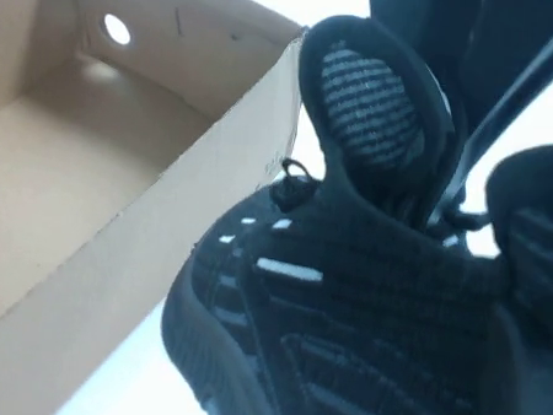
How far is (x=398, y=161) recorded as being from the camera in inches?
7.77

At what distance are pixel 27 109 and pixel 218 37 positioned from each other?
166 mm

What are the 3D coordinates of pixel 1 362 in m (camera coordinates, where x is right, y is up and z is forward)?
(-0.126, -0.071, 0.348)

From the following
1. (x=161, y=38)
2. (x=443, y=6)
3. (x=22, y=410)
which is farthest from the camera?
(x=161, y=38)

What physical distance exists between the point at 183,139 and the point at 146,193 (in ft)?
0.658

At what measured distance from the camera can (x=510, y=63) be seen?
0.598 ft

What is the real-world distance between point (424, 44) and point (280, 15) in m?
0.292

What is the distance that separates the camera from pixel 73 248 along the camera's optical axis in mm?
503

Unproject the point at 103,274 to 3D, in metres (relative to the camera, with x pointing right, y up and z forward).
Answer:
(-0.089, -0.034, 0.387)

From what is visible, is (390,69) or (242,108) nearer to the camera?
(390,69)

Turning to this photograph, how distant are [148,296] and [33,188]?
13.7 cm

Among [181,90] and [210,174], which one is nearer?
[210,174]

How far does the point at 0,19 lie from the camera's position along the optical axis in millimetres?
531

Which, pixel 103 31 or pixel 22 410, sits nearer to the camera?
pixel 22 410

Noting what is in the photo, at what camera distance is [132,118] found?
1.905 ft

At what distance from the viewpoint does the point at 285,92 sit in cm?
48.1

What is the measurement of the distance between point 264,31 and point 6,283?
0.233 m

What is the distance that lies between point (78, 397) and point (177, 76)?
256 mm

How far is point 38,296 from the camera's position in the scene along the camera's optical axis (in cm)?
34.4

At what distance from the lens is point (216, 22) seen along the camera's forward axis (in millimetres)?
512

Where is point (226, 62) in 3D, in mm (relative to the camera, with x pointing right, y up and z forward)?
(-36, 104, 534)

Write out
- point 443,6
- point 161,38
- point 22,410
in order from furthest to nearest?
point 161,38
point 22,410
point 443,6

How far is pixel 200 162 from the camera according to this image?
41.5 cm
